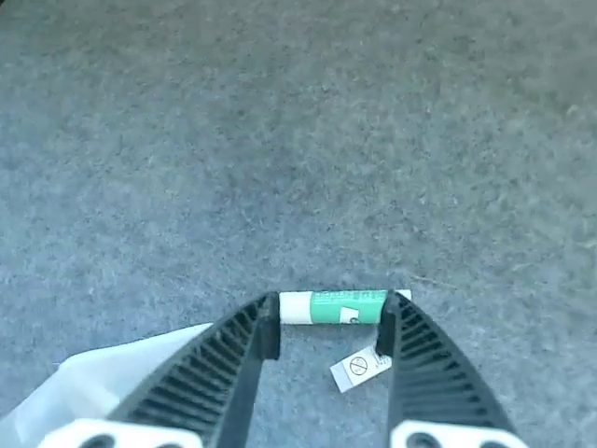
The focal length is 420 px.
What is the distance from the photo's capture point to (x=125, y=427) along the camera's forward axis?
7.4cm

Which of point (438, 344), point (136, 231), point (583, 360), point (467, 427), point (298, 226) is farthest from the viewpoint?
point (136, 231)

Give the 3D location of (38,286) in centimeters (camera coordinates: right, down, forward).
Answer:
(-21.5, 4.9, 33.5)

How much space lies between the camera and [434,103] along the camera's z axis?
0.29 metres

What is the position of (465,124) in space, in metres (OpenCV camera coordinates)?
(0.104, -0.067, 0.282)

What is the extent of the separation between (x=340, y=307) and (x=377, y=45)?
7.87 inches

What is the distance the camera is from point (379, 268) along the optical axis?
0.881 feet

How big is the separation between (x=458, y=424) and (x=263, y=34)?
0.34 meters

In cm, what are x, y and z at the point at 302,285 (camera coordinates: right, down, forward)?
(-0.5, 4.0, 27.8)

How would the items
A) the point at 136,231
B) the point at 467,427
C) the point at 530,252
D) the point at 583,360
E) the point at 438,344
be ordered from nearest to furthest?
the point at 467,427 → the point at 438,344 → the point at 583,360 → the point at 530,252 → the point at 136,231

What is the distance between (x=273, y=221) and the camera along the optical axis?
0.975 feet

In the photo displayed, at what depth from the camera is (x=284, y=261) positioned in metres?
0.29

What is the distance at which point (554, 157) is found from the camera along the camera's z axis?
26.1 centimetres

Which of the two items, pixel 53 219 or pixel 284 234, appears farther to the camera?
pixel 53 219

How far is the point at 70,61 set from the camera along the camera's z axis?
40.4cm

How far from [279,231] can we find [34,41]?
0.35 m

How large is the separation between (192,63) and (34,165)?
16.9 cm

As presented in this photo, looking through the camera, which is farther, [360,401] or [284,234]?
[284,234]

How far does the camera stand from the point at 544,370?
0.23 meters

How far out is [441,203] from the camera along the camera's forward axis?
27.0cm

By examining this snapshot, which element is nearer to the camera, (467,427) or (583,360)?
(467,427)

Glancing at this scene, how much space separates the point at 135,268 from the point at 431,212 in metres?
0.22

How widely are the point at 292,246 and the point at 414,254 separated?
0.08 meters
